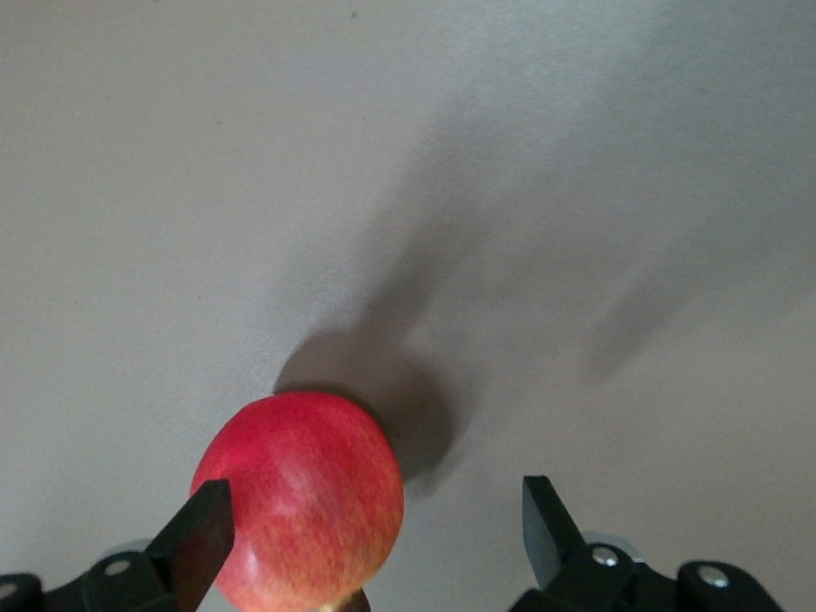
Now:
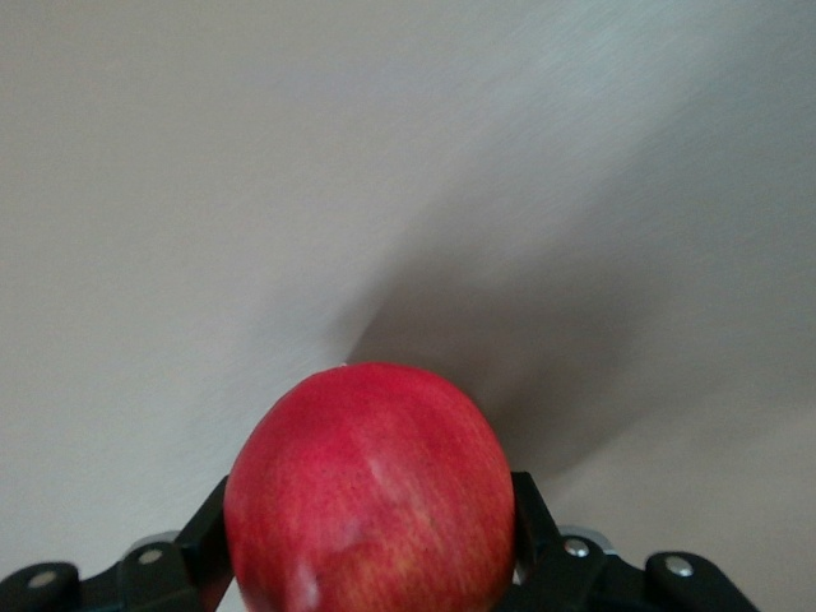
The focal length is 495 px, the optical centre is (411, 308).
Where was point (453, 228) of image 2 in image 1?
[383, 226]
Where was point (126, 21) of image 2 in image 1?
[94, 67]
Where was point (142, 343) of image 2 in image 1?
[135, 340]
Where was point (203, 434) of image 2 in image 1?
[195, 411]
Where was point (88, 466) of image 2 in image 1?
[99, 447]
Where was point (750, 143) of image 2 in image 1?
[609, 144]
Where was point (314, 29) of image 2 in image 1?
[254, 68]
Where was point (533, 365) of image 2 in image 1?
[458, 333]
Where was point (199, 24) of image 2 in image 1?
[157, 68]
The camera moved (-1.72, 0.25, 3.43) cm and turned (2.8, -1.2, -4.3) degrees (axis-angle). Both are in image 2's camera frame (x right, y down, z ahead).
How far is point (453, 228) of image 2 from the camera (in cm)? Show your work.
Match in image 1: (383, 226)
Lens distortion: small
Without the rotation = (383, 226) rotated by (-2.8, 1.2, 4.3) degrees = (399, 249)
Disparity in x = 399 - 453 = -54 px
Pixels from centre = 399 - 411 = -12 px
Depth = (focal length · move right - pixels from centre · move ahead) / disparity = (495 · (-1.72) - (-12) · 3.43) / (-54) = (-851.4 - (-41.16)) / (-54) = -810.24 / (-54) = 15.0 cm
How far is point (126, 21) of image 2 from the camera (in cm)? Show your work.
Match in image 1: (94, 67)
Lens distortion: small
Without the rotation = (94, 67) rotated by (-2.8, 1.2, 4.3) degrees = (133, 77)
Disparity in y = 77 - 21 = 56 px
Pixels from centre = 77 - 308 = -231 px
Depth = (focal length · move down - pixels from centre · move ahead) / disparity = (495 · 0.25 - (-231) · 3.43) / 56 = (123.75 - (-792.33)) / 56 = 916.08 / 56 = 16.4 cm
